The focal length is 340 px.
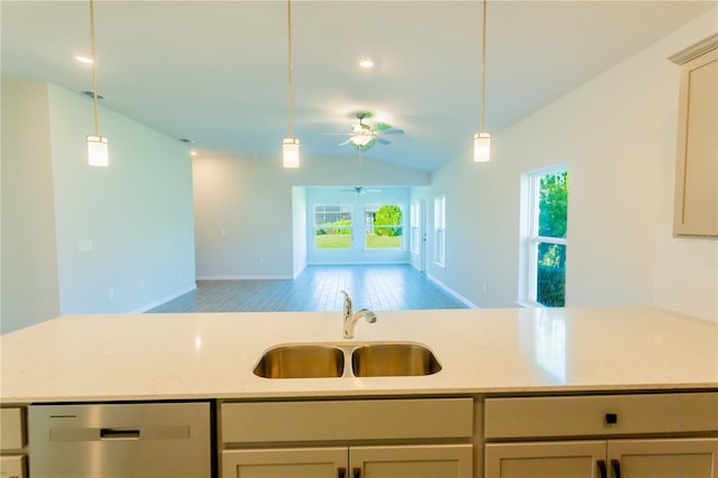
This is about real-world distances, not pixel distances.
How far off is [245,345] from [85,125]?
153 inches

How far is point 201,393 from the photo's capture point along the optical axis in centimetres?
107

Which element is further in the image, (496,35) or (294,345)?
(496,35)

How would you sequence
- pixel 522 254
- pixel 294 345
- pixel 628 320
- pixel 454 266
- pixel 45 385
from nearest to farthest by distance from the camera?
pixel 45 385, pixel 294 345, pixel 628 320, pixel 522 254, pixel 454 266

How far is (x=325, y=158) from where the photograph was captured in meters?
7.82

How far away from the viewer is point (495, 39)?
223 centimetres

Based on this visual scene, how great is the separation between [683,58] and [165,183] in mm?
6188

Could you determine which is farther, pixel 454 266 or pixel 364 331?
pixel 454 266

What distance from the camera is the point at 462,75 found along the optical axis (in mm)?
2855

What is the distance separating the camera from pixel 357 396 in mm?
1095

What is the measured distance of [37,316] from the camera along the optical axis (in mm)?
3537

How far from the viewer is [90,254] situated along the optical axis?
13.1 feet

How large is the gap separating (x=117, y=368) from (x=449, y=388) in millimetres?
1165

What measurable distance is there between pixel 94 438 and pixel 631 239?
300 cm

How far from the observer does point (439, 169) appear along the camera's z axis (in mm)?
7246

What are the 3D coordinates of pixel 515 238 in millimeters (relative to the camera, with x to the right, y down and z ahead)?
(1791, -6, 3896)

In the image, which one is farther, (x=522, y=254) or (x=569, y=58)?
(x=522, y=254)

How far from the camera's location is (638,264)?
2234mm

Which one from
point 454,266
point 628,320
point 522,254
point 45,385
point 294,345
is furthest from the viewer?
point 454,266

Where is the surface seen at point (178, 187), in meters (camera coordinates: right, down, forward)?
(-3.19, -0.90, 6.04)

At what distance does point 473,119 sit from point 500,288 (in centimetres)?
209

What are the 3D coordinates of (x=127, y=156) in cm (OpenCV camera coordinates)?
(-317, -113, 466)

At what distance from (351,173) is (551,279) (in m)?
5.28
